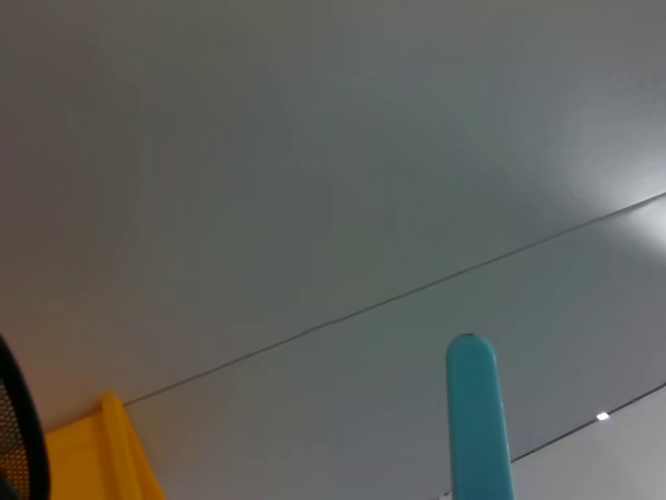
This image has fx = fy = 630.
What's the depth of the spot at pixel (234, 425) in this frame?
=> 0.542 m
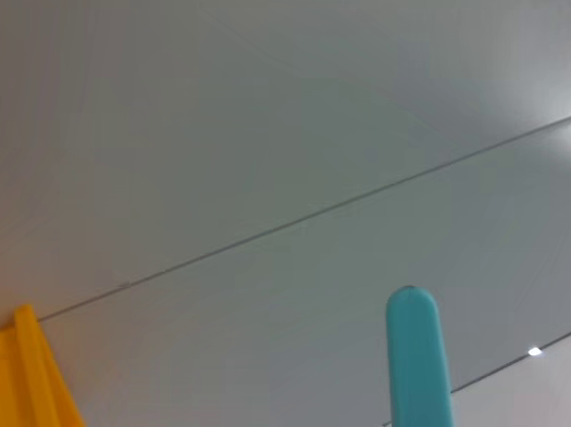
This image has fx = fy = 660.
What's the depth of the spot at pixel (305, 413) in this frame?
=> 0.722 m
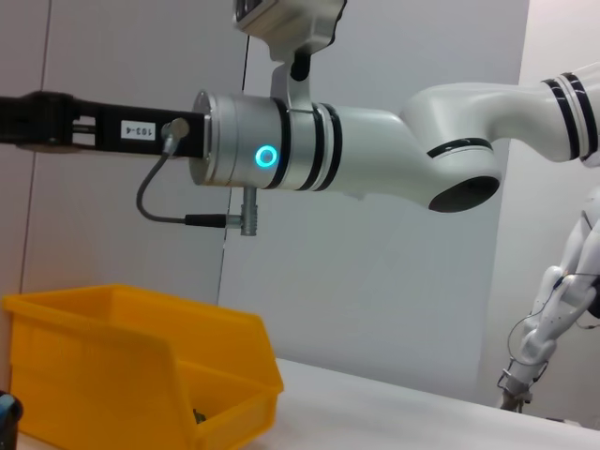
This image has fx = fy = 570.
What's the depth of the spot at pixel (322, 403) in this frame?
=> 0.673 m
